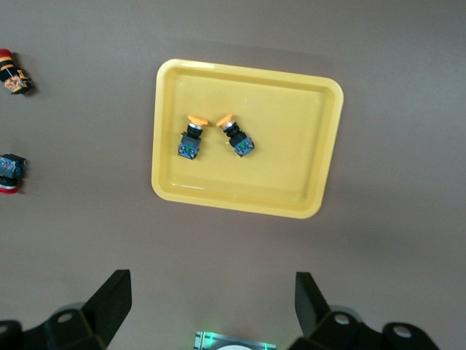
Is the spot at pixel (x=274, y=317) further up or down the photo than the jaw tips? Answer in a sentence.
In the photo, the spot at pixel (x=274, y=317) appears further down.
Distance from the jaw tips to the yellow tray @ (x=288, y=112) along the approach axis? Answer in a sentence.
Measured along the approach axis, the fingertips are short of the yellow tray by 15.0 inches.
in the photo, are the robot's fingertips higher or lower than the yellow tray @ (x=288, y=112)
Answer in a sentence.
In the photo, the robot's fingertips appear lower than the yellow tray @ (x=288, y=112).
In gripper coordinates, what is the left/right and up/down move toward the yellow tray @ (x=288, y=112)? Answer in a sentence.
It's 4.5 inches to the right and 5.3 inches up in the gripper's frame.
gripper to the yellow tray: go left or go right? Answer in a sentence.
With the gripper as reference, the yellow tray sits to the right.
